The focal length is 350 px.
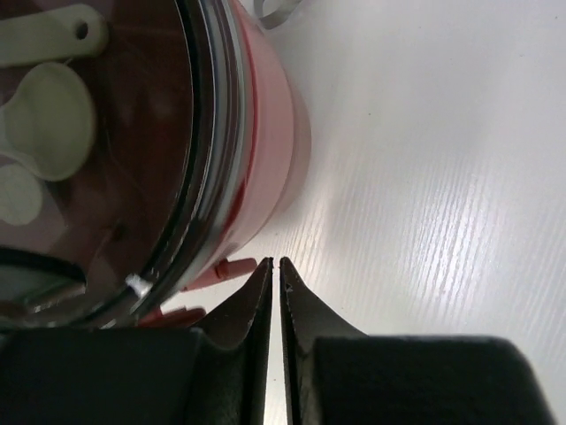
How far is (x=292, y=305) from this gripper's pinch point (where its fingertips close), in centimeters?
5.6

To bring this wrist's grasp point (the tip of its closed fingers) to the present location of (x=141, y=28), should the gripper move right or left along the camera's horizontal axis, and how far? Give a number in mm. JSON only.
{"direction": "left", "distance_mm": 37}

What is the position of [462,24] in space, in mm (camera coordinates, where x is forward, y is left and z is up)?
(225, -118, 125)

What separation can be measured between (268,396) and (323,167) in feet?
0.64

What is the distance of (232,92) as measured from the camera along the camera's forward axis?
82 millimetres

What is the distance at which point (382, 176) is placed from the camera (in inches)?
9.75

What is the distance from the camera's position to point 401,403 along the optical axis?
0.03m

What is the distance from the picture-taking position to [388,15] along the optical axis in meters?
0.23

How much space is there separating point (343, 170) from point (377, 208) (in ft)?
0.12

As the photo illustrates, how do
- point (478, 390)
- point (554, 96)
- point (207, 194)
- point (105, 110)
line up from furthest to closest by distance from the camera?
point (554, 96) → point (105, 110) → point (207, 194) → point (478, 390)

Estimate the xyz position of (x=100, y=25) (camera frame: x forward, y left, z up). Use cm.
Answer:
(10.1, 5.4, 5.6)

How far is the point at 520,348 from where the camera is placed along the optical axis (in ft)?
0.80

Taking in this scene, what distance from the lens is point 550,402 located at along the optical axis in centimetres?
24.4

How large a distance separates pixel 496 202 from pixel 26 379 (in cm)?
26.6

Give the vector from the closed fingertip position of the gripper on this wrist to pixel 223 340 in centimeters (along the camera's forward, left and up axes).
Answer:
(-8.1, 0.8, -0.4)

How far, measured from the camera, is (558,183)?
0.23m

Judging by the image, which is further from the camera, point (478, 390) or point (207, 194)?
point (207, 194)

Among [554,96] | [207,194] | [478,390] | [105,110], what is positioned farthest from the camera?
[554,96]

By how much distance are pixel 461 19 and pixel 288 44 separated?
0.12m

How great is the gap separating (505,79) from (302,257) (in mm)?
184

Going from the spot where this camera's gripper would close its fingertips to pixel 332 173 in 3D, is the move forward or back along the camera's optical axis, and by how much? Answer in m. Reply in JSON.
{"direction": "forward", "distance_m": 0.106}

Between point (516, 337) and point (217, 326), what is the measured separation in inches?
9.94

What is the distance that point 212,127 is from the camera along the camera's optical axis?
0.08 m

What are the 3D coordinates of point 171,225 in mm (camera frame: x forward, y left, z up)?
(85, 28, -2)

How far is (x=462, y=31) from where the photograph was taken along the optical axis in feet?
0.74

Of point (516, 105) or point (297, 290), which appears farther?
point (516, 105)

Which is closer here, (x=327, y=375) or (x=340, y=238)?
(x=327, y=375)
